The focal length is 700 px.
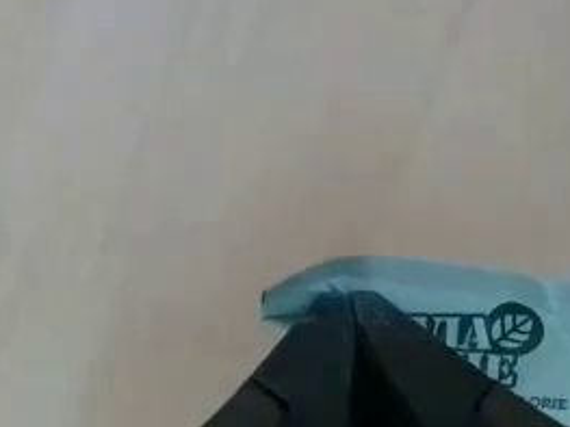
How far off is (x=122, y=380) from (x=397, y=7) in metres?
0.117

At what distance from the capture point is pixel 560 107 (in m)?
0.179

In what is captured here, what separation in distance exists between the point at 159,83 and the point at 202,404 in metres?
0.081

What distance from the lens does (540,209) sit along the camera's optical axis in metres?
0.177

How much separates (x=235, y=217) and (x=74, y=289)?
0.144ft

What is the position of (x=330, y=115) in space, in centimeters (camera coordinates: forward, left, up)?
(17.8, -1.1, 2.5)

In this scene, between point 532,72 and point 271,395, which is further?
point 532,72

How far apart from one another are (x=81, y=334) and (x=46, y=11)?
8.3 centimetres

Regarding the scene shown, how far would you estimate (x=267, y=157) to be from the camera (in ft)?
0.580

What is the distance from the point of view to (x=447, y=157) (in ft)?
0.582

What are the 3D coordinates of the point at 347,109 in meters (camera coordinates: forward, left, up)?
(0.178, -0.016, 0.026)

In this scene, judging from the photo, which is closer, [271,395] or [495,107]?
[271,395]

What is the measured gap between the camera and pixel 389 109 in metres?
0.178

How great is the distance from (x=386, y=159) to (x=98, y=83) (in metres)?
0.076

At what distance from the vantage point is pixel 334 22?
0.588 feet

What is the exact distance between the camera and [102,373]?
172 millimetres

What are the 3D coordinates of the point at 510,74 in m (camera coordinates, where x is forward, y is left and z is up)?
(0.179, -0.057, 0.035)

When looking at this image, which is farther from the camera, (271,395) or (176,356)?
(176,356)

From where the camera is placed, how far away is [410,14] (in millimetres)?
180

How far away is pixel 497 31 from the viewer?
180mm

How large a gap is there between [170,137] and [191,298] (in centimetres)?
4.1
